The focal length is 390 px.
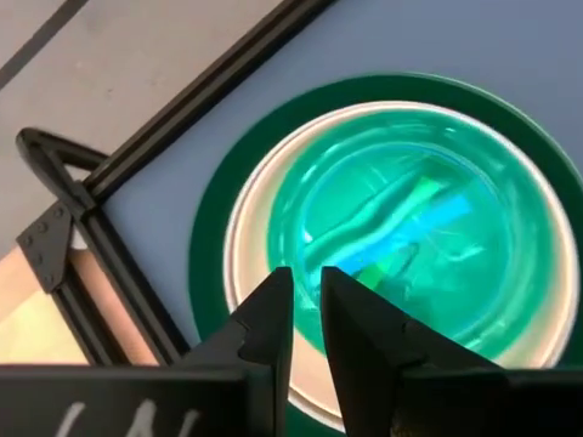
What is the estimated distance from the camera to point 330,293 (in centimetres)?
9.2

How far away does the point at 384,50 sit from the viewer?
30.1 cm

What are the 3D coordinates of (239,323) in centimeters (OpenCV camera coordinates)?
(-0.9, 1.9, 7.1)

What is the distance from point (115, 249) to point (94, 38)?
1.326 m

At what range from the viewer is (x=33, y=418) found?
0.034 meters

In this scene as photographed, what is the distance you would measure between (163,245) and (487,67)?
0.930ft

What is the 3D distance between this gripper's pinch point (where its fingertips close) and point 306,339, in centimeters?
13.6

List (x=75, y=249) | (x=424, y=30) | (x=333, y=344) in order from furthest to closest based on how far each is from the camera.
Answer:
(x=75, y=249) → (x=424, y=30) → (x=333, y=344)

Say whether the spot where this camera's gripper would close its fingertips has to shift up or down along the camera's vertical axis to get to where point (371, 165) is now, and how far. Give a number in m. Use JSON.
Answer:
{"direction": "up", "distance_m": 0.054}

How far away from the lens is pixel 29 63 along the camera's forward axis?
139.8cm

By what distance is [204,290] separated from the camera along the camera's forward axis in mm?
271

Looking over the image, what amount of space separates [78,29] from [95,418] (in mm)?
1670

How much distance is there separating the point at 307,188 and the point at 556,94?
183mm

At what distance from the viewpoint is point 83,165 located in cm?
34.5

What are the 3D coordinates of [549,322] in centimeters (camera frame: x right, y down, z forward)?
(14.0, 5.7, 22.0)

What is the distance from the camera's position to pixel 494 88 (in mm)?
284

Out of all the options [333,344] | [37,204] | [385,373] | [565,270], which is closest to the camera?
[385,373]

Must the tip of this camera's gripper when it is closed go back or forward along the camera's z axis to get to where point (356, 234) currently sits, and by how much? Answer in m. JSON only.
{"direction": "forward", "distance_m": 0.144}

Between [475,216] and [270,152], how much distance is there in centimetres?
13.2

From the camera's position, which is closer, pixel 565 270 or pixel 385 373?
pixel 385 373

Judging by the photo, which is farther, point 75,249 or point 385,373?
point 75,249

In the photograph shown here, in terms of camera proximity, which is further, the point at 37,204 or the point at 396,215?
the point at 37,204

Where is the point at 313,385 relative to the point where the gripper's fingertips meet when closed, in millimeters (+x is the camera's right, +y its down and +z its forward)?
(9, 78, 121)

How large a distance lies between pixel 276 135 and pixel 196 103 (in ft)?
0.290

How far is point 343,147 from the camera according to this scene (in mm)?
257

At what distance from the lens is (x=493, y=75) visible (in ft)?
0.934

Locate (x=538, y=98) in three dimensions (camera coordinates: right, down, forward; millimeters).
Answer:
(169, -82, 278)
